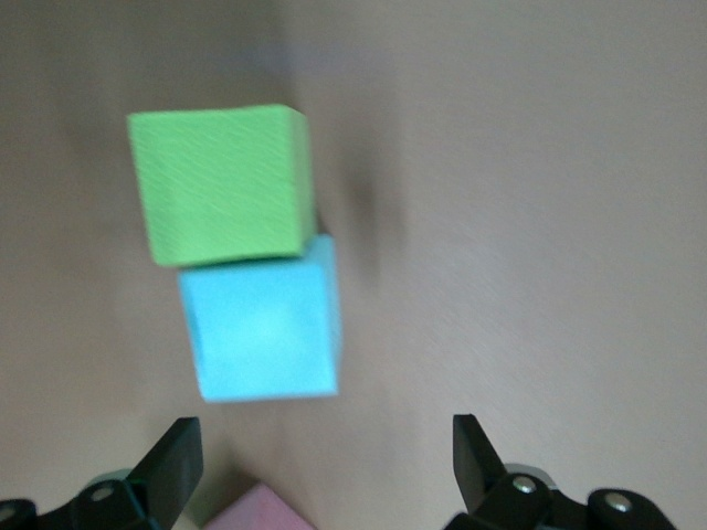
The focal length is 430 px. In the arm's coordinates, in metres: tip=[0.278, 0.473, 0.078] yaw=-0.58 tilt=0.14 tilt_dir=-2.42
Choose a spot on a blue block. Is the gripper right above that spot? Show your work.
Blue block: pixel (263, 320)
Going straight down, the gripper lands at: (332, 391)
Gap right in the image: about -0.028 m
Gap up in the image: about 0.033 m
Image right, in the arm's axes = (cos(yaw), sin(yaw)) = (cos(-0.58), sin(-0.58)) = (0.836, -0.548)
Image up, in the arm's axes = (-sin(yaw), cos(yaw)) = (0.548, 0.836)
Move = gap right * image right + gap up * image up = -0.028 * (0.836, -0.548) + 0.033 * (0.548, 0.836) = (-0.005, 0.043) m
Goal = tip + move = (0.278, 0.473) + (-0.005, 0.043) = (0.273, 0.516) m
Length of the move = sqrt((-0.005)^2 + 0.043^2) = 0.043 m
Lined up (within 0.02 m)? 0.043 >= 0.02, so no
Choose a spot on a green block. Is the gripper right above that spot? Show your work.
Green block: pixel (224, 176)
Going straight down, the gripper lands at: (332, 391)
Gap right in the image: about -0.039 m
Gap up in the image: about 0.092 m
Image right, in the arm's axes = (cos(yaw), sin(yaw)) = (cos(-0.58), sin(-0.58)) = (0.836, -0.548)
Image up, in the arm's axes = (-sin(yaw), cos(yaw)) = (0.548, 0.836)
Move = gap right * image right + gap up * image up = -0.039 * (0.836, -0.548) + 0.092 * (0.548, 0.836) = (0.018, 0.098) m
Goal = tip + move = (0.278, 0.473) + (0.018, 0.098) = (0.296, 0.571) m
Length of the move = sqrt(0.018^2 + 0.098^2) = 0.100 m
Lined up (within 0.02 m)? 0.100 >= 0.02, so no
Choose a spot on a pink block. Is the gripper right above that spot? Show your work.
Pink block: pixel (259, 510)
Going straight down, the gripper lands at: (332, 391)
Gap right in the image: about -0.051 m
Gap up in the image: about -0.107 m
Image right, in the arm's axes = (cos(yaw), sin(yaw)) = (cos(-0.58), sin(-0.58)) = (0.836, -0.548)
Image up, in the arm's axes = (-sin(yaw), cos(yaw)) = (0.548, 0.836)
Move = gap right * image right + gap up * image up = -0.051 * (0.836, -0.548) + (-0.107) * (0.548, 0.836) = (-0.101, -0.062) m
Goal = tip + move = (0.278, 0.473) + (-0.101, -0.062) = (0.177, 0.411) m
Length of the move = sqrt((-0.101)^2 + (-0.062)^2) = 0.119 m
Lined up (within 0.02 m)? 0.119 >= 0.02, so no
